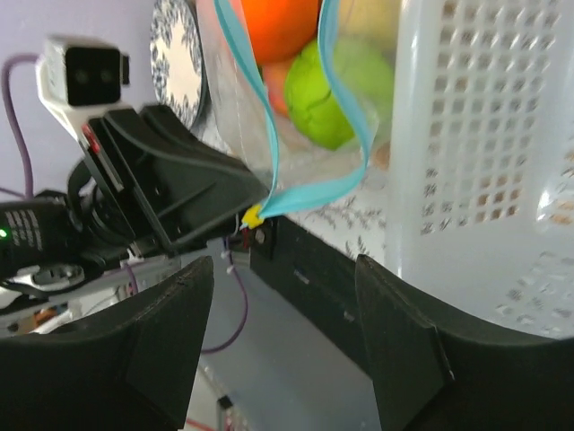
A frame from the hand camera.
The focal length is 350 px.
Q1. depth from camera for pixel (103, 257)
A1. From the viewpoint of this photo, pixel (103, 257) is 298 millimeters away.

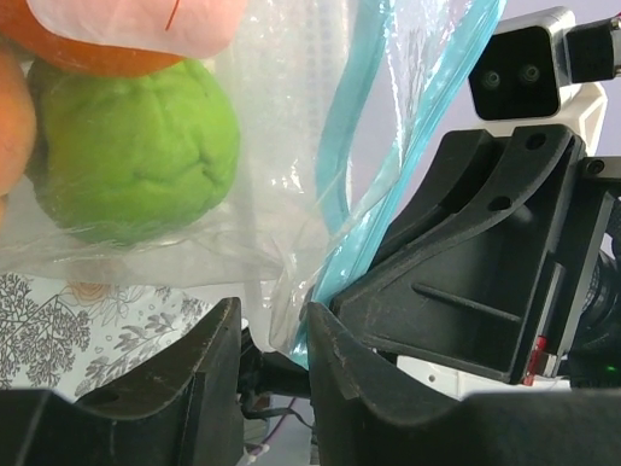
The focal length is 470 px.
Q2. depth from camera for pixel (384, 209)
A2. From the viewpoint of this photo, pixel (384, 209) is 154 millimeters away.

